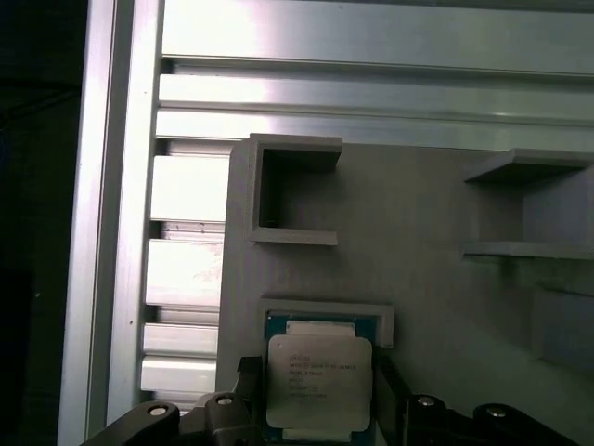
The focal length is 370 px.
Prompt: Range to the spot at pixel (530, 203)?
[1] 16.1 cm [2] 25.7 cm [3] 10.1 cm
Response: 1

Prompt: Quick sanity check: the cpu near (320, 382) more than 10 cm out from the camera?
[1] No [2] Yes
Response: 2

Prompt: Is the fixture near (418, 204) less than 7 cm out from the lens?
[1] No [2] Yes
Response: 1

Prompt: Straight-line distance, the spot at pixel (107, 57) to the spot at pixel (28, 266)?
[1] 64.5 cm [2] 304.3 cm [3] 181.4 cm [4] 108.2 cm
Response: 4

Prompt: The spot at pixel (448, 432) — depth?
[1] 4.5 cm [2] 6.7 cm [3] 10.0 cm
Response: 3

